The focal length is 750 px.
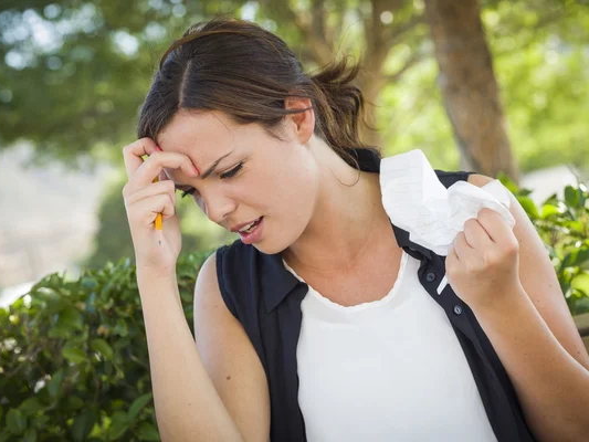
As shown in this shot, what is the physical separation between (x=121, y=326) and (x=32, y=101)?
623 centimetres

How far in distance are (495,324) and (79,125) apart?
861 cm

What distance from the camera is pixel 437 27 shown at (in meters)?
5.28

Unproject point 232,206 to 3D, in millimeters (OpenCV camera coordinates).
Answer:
(-159, -38, 1942)

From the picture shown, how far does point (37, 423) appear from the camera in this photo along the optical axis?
8.01ft

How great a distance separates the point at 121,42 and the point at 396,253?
6673mm

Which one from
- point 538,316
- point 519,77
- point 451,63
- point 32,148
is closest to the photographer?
point 538,316

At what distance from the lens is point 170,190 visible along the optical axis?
1.99m

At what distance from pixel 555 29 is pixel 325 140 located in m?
8.15

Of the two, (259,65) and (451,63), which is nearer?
(259,65)

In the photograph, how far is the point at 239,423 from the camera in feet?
6.74

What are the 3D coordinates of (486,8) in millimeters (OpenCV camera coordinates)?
(2007, -2221, 7848)

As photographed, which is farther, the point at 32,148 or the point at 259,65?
the point at 32,148

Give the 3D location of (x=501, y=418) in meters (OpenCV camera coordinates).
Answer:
(0.53, 0.51, 1.94)

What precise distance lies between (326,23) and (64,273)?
7228mm

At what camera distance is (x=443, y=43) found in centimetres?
523

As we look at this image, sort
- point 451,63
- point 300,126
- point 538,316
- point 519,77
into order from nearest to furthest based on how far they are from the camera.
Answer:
point 538,316 < point 300,126 < point 451,63 < point 519,77

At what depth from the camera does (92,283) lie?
260cm

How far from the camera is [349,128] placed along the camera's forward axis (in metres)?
2.45

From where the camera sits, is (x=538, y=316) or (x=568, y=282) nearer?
(x=538, y=316)

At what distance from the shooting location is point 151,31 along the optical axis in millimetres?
7835

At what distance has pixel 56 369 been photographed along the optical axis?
2.60 metres

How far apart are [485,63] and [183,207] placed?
51.1 feet
